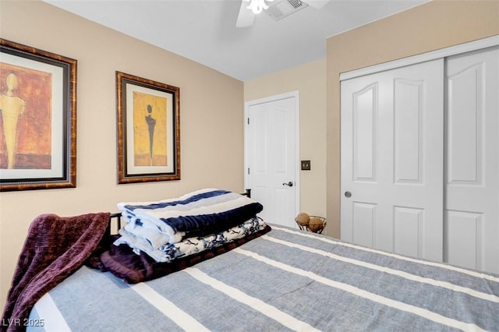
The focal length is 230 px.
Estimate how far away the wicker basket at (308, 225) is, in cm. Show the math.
Opposite edges: (294, 219), (325, 226)
True span ≈ 33.4 cm
Span in the image = √((325 − 294)² + (226 − 219)²) = 32 px
Distance = focal length × true span / span in the image = 230 × 33.4 / 32 = 240.1 cm
